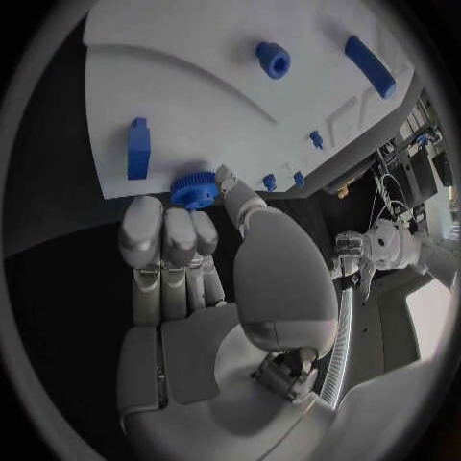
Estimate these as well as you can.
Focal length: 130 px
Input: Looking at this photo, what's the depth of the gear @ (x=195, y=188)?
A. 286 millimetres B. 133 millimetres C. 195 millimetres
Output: B.
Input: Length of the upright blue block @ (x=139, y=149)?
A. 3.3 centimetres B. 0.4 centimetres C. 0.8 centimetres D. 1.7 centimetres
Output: A.
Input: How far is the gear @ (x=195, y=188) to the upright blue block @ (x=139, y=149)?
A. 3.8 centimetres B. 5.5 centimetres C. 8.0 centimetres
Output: C.
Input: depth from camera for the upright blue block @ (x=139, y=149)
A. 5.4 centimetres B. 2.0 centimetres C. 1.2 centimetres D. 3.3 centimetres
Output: A.
